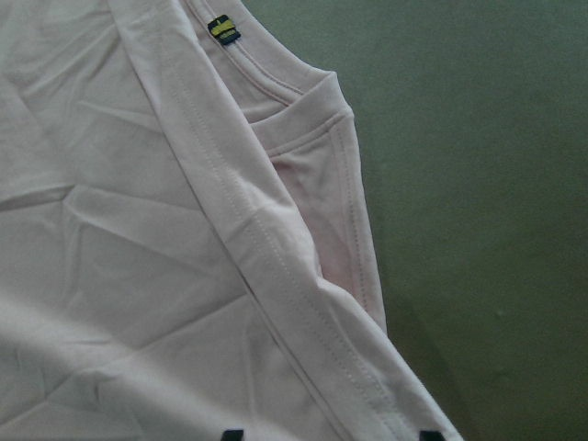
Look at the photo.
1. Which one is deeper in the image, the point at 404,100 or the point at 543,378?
The point at 404,100.
